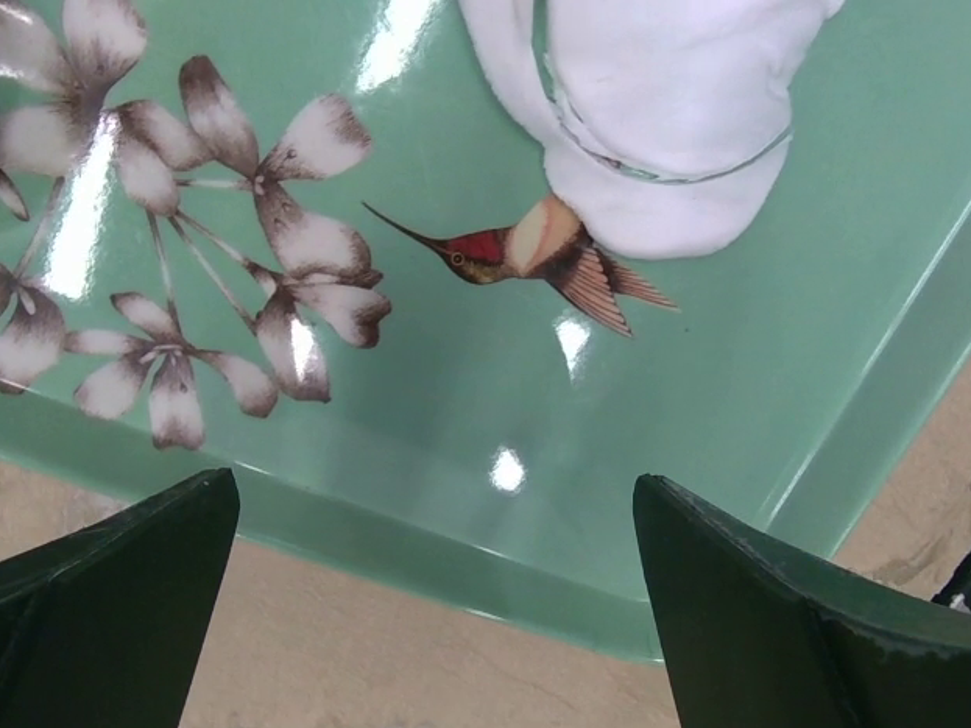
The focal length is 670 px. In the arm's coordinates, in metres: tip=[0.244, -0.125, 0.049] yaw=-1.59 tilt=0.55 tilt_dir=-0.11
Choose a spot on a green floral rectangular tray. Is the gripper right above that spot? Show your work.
Green floral rectangular tray: pixel (130, 304)
Going straight down, the gripper lands at: (430, 427)
Offset right in the picture: about -0.075 m
Offset up in the picture: about 0.036 m
Picture right, in the arm's axes = (cos(yaw), sin(yaw)) = (cos(-1.59), sin(-1.59)) = (-0.019, -1.000)
Picture up, in the arm's axes = (-sin(yaw), cos(yaw)) = (1.000, -0.019)
Move = offset right * picture right + offset up * picture up = -0.075 * (-0.019, -1.000) + 0.036 * (1.000, -0.019) = (0.037, 0.074) m
Goal = tip + move = (0.244, -0.125) + (0.037, 0.074) = (0.281, -0.051) m
Distance to move = sqrt(0.037^2 + 0.074^2) = 0.083 m
Lined up (within 0.02 m)? 0.083 >= 0.02, so no
